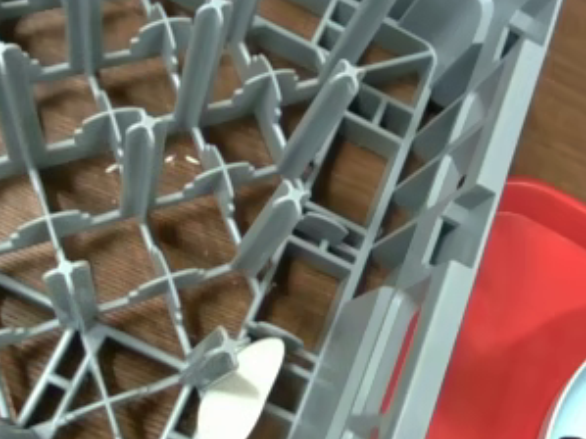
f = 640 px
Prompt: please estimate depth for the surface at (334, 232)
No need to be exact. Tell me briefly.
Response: Its depth is about 285 millimeters.

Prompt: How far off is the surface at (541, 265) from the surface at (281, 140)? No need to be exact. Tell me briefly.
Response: Around 149 millimeters.

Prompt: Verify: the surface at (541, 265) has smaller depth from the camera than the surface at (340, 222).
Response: no

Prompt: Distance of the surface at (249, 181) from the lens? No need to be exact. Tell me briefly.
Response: It's about 293 millimeters away.

